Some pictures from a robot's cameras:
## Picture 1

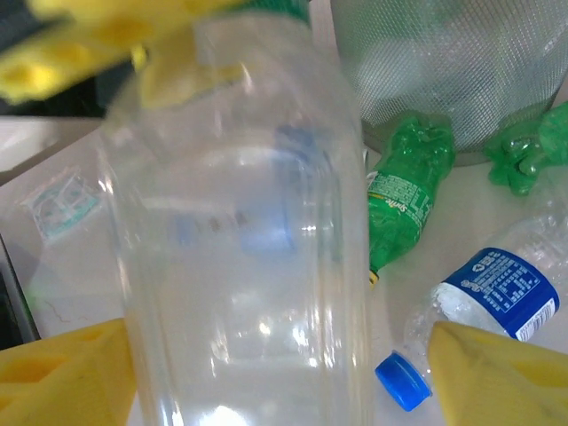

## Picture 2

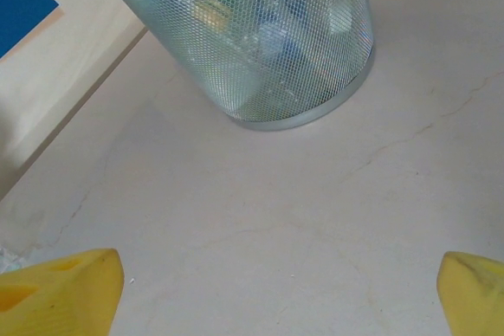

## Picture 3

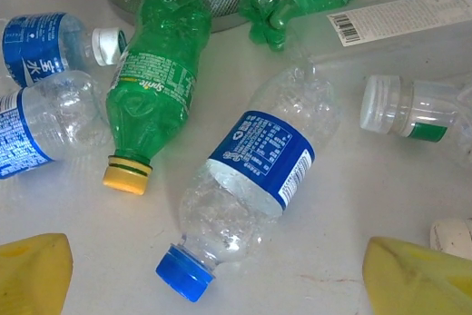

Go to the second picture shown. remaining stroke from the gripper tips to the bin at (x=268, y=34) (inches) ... 9
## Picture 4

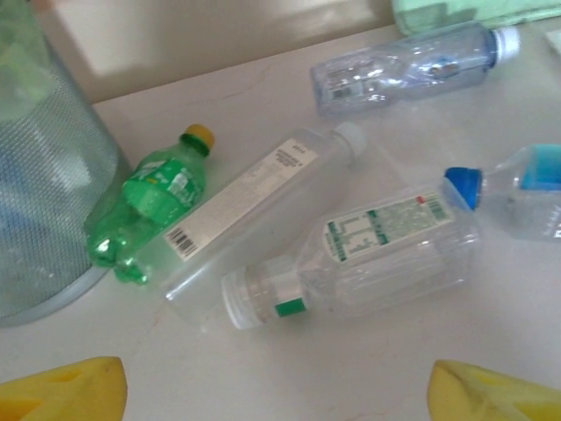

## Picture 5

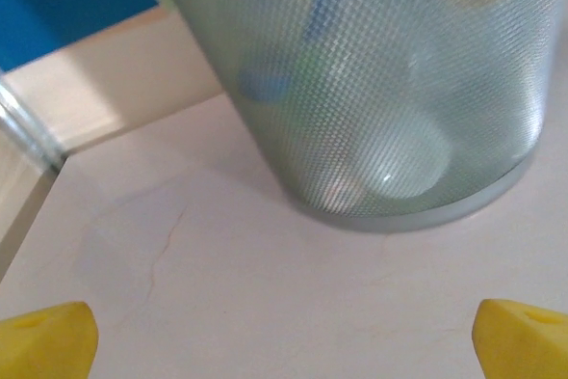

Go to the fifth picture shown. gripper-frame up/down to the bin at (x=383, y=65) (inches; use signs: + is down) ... -2
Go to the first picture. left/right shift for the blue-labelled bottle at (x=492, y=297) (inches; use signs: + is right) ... 5
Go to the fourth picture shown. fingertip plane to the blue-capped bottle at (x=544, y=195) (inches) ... 6
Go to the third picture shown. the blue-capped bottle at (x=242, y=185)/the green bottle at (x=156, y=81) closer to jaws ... blue-capped bottle
